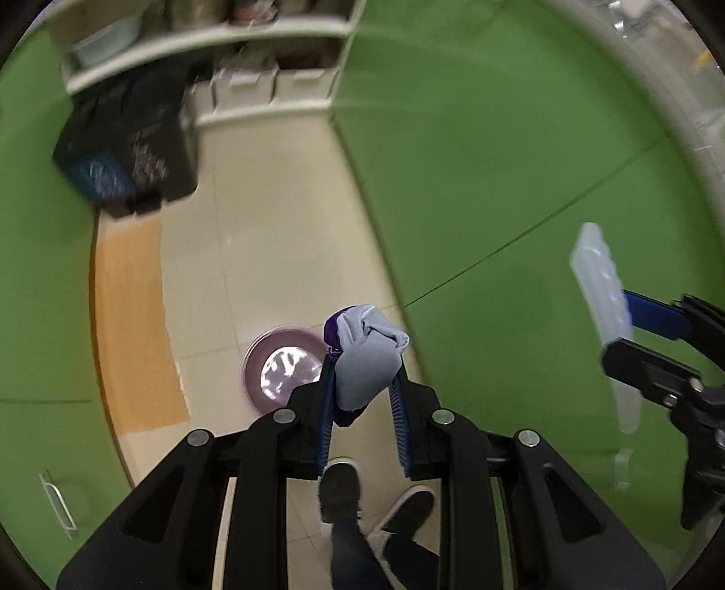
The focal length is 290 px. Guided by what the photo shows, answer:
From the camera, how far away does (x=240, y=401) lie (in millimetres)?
653

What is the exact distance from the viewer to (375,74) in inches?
22.91

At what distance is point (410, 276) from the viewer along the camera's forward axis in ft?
2.362

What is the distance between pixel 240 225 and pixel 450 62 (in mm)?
700

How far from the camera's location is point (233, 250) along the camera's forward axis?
75.3cm

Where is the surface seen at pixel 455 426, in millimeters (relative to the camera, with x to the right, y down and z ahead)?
(26, 37, 71)

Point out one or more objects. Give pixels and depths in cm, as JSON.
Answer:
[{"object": "crumpled white-and-purple wad", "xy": [365, 363], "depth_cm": 9.9}, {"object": "pink round bin", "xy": [281, 371], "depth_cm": 64.3}]

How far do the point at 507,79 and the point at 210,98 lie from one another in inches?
35.45

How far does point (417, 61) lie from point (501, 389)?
0.673m

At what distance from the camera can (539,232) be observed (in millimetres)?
328

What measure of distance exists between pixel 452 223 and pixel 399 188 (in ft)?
0.693

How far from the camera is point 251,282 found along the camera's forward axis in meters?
0.744

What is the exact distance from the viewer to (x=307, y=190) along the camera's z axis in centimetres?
86.4

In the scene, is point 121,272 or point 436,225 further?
point 121,272

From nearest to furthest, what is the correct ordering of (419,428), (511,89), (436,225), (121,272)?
(419,428), (511,89), (436,225), (121,272)

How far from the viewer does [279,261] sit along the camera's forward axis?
30.75 inches

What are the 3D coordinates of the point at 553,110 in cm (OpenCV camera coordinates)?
(23.6, -22.6, 23.5)
